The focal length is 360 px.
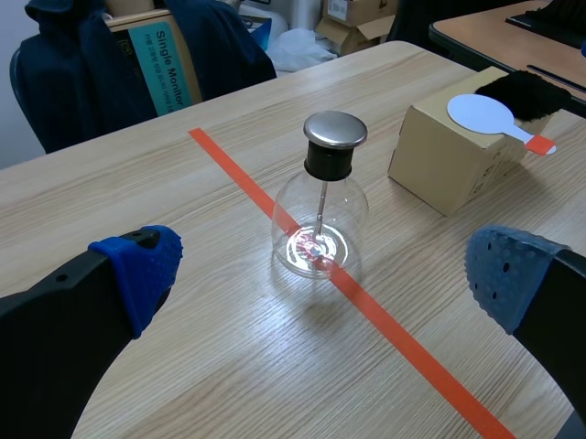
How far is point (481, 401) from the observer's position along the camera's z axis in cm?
29.0

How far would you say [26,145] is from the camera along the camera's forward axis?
0.719 meters

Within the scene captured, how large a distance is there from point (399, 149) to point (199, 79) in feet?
1.170

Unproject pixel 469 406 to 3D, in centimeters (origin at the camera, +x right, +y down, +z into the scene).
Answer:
(13.9, 14.5, 28.7)

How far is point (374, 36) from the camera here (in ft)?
7.125

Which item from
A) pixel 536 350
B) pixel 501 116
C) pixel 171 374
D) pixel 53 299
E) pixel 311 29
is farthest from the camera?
pixel 311 29

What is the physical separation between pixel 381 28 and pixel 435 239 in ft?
7.324

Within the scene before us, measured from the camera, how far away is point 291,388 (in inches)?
11.53

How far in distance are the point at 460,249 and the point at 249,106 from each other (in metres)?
0.378

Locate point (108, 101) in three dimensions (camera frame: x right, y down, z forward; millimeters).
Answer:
(-280, -189, 533)

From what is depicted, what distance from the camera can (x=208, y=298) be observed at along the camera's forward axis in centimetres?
34.4

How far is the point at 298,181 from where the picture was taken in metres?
0.322

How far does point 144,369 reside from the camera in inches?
11.77

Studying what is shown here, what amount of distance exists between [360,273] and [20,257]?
0.351m

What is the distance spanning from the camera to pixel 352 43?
2.269 metres

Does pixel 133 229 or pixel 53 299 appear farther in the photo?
pixel 133 229

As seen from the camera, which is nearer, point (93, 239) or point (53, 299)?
point (53, 299)

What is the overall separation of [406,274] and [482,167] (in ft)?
0.462

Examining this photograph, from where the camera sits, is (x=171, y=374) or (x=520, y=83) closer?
(x=171, y=374)

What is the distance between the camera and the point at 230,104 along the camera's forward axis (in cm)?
57.4

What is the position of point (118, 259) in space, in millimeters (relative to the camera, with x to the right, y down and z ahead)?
(-41, 7, 83)

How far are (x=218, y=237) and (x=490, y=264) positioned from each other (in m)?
0.327

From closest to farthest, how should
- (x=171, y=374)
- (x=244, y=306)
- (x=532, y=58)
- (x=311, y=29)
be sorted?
(x=171, y=374) < (x=244, y=306) < (x=532, y=58) < (x=311, y=29)
